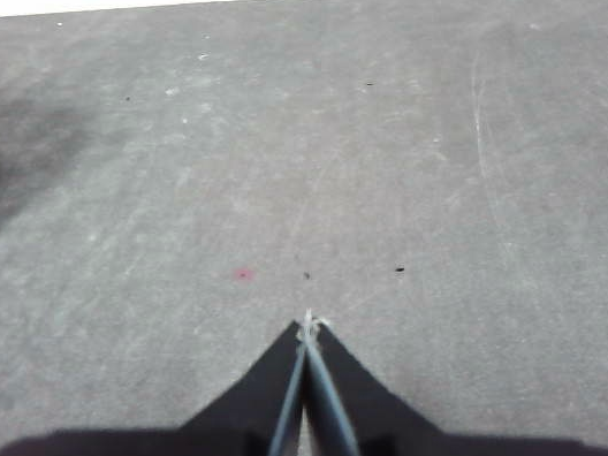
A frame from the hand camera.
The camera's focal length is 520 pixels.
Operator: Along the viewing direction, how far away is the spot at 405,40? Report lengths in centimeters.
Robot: Approximately 54.0 cm.
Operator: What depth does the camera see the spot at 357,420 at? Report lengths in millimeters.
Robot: Roughly 82 mm.
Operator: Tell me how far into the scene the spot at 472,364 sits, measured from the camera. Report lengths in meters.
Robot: About 0.235 m from the camera.
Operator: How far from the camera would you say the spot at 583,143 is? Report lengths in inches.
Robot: That's 14.5 in.
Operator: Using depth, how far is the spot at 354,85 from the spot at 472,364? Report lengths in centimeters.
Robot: About 30.2 cm.
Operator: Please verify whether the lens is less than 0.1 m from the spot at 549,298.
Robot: no
